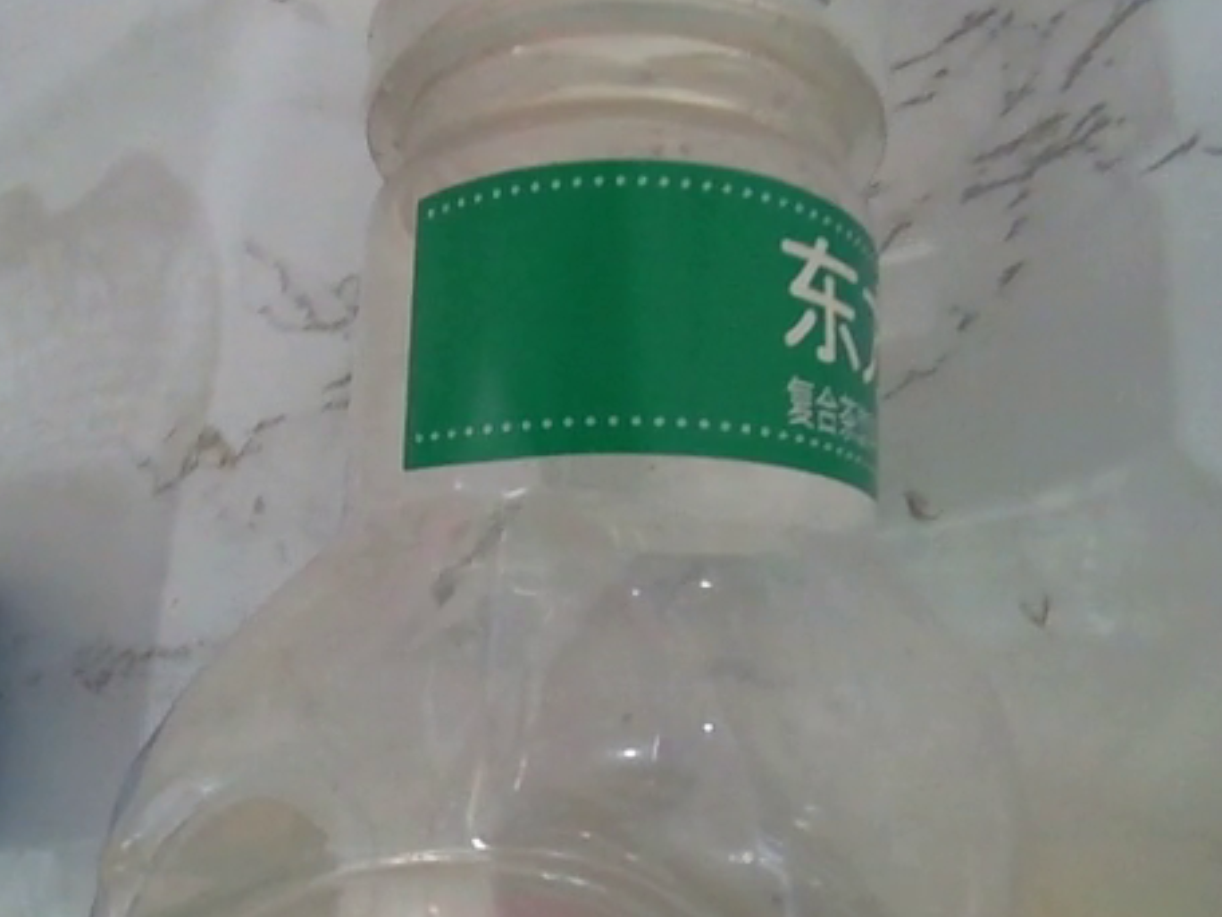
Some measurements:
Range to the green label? 8.0 centimetres.
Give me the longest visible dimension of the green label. 3.9 centimetres.
